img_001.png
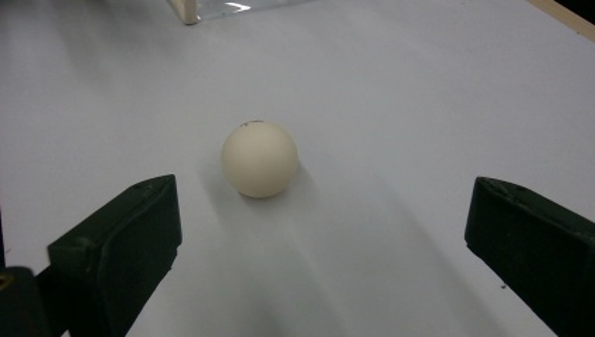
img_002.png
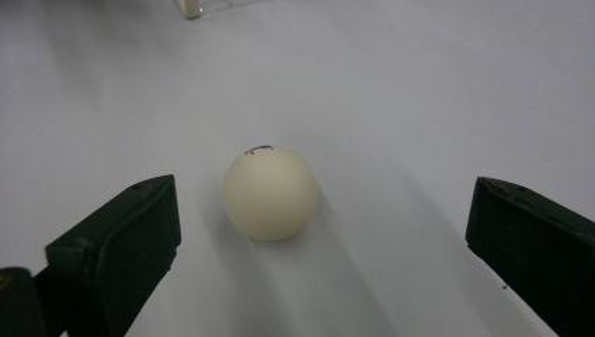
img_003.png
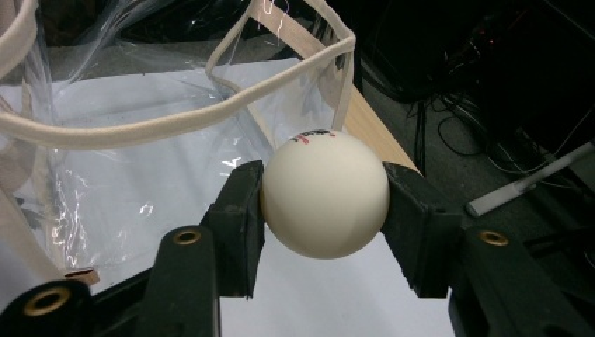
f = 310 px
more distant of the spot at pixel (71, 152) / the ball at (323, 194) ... spot at pixel (71, 152)
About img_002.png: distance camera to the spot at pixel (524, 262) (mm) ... 74
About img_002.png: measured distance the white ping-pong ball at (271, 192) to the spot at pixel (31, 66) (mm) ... 182
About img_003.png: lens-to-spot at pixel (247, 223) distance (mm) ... 72
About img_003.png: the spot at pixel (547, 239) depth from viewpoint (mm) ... 1167
